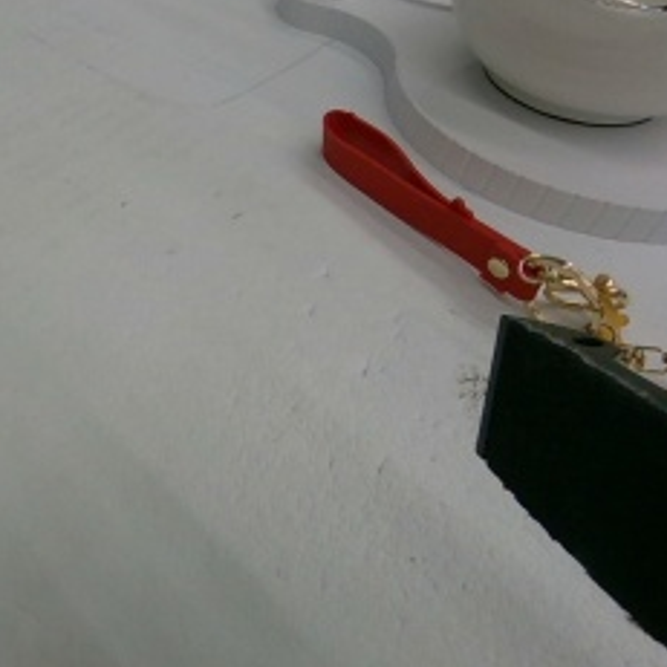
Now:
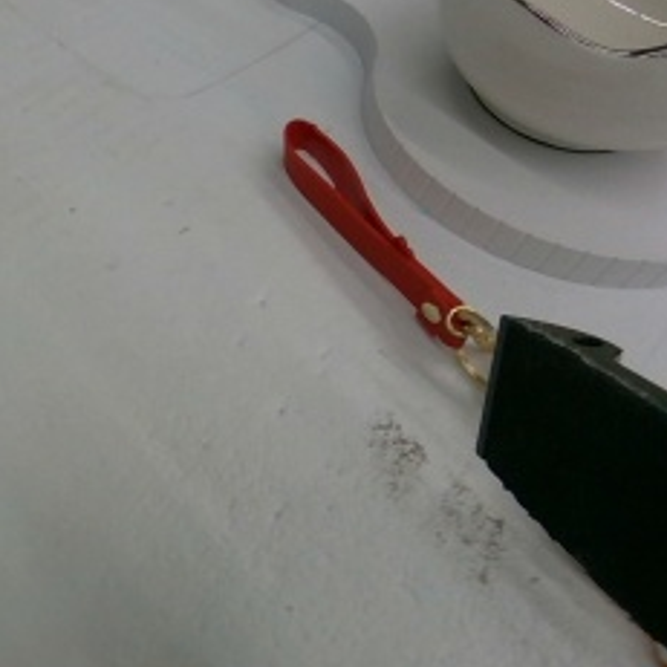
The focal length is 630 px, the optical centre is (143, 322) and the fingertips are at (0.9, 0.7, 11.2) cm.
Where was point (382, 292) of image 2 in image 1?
[441, 259]
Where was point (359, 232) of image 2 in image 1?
[412, 202]
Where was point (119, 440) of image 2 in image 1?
[204, 408]
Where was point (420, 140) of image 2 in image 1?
[452, 124]
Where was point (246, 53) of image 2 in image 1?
[269, 66]
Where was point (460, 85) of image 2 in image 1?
[480, 78]
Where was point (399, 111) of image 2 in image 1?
[427, 101]
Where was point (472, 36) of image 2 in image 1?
[491, 19]
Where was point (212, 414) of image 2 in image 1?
[296, 377]
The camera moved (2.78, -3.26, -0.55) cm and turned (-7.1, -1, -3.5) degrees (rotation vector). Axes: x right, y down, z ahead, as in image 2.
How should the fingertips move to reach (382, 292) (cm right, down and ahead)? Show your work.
Same point in image 1: (441, 259)
Lens distortion: small
Corrected for the turn = (441, 259) rotated by (7.1, 1, 3.5) degrees = (466, 197)
Parallax in y = 197 - 292 = -95 px
Pixels from centre = 197 - 322 = -125 px
Depth = (focal length * move down - pixels from centre * move ahead) / parallax = (630 * (-3.26) - (-125) * (-0.55)) / (-95) = (-2053.8 - 68.75) / (-95) = -2122.55 / (-95) = 22.3 cm
Right of the camera = (x - centre x) * depth / focal length = (382 - 143) * 22.3 / 630 = 8.5 cm
Down from the camera = (y - centre y) * depth / focal length = (292 - 322) * 22.3 / 630 = -1.1 cm
From the fingertips = (right, down, depth) - fingertips = (8.5, -1.1, 22.3) - (0.9, 0.7, 11.2) = (7.6, -1.8, 11.1) cm
Would closing now pinch that exact spot? no
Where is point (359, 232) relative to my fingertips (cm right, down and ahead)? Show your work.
Same point in image 1: (412, 202)
Lens distortion: small
Corrected for the turn = (412, 202) rotated by (7.1, 1, 3.5) degrees = (443, 135)
Parallax in y = 135 - 232 = -97 px
Pixels from centre = 135 - 322 = -187 px
Depth = (focal length * move down - pixels from centre * move ahead) / parallax = (630 * (-3.26) - (-187) * (-0.55)) / (-97) = (-2053.8 - 102.85) / (-97) = -2156.65 / (-97) = 22.2 cm
Right of the camera = (x - centre x) * depth / focal length = (359 - 143) * 22.2 / 630 = 7.6 cm
Down from the camera = (y - centre y) * depth / focal length = (232 - 322) * 22.2 / 630 = -3.2 cm
From the fingertips = (right, down, depth) - fingertips = (7.6, -3.2, 22.2) - (0.9, 0.7, 11.2) = (6.7, -3.9, 11.0) cm
Would closing now pinch that exact spot? no
